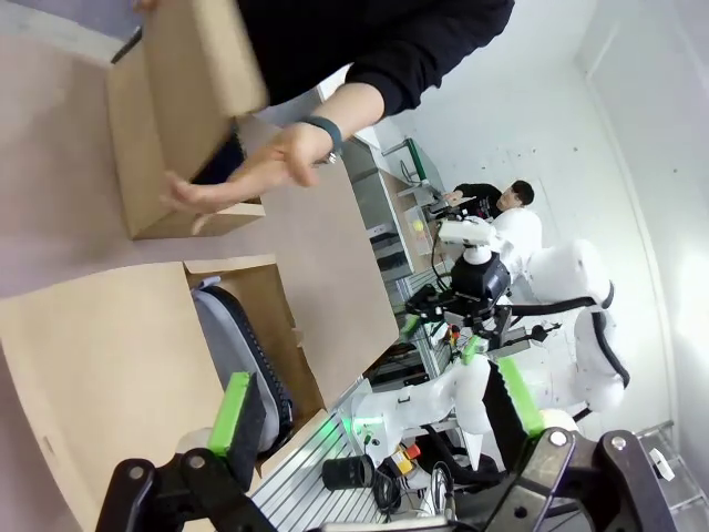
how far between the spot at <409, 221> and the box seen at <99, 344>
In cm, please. 194.4 centimetres
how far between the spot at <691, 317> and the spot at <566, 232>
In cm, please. 127.8 centimetres
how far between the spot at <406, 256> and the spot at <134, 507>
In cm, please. 197.0 centimetres
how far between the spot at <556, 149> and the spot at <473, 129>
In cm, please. 74.0 centimetres
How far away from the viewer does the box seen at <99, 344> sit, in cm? 28.0 centimetres
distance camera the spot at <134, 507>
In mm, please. 72 millimetres
